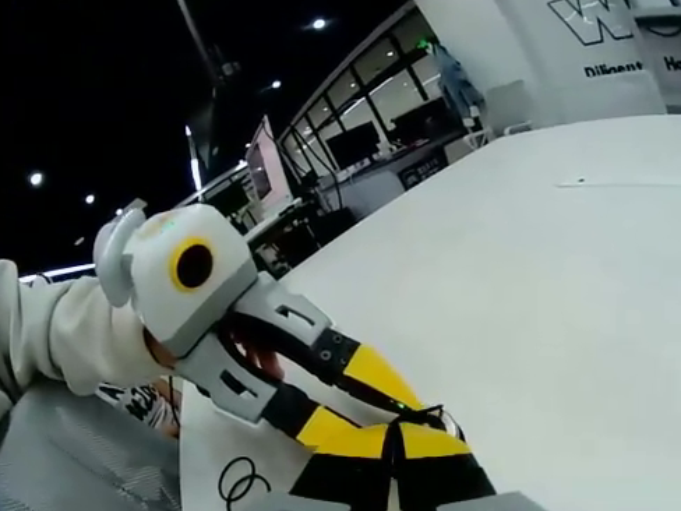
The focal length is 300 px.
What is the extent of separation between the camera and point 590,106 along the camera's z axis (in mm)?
654

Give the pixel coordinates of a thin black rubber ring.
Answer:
(430, 416)

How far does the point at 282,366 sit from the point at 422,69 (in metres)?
3.831

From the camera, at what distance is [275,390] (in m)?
0.134

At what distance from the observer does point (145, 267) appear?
12.4cm

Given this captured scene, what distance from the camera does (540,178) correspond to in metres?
0.374

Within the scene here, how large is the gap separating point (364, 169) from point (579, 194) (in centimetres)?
225.1

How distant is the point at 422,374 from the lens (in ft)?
0.589

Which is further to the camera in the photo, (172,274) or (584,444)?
(172,274)

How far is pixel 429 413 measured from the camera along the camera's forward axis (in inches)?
4.88

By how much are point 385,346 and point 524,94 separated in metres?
2.287

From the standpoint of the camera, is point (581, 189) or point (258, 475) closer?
point (258, 475)

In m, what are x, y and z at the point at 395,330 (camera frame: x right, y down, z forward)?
(0.046, 0.064, 0.243)

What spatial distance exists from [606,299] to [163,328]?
26.4cm

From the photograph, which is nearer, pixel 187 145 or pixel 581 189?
pixel 581 189

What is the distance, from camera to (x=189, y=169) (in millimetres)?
4591

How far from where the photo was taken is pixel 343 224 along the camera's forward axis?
2.705 m

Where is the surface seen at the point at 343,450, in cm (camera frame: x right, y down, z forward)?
(-0.1, 5.9, 7.6)
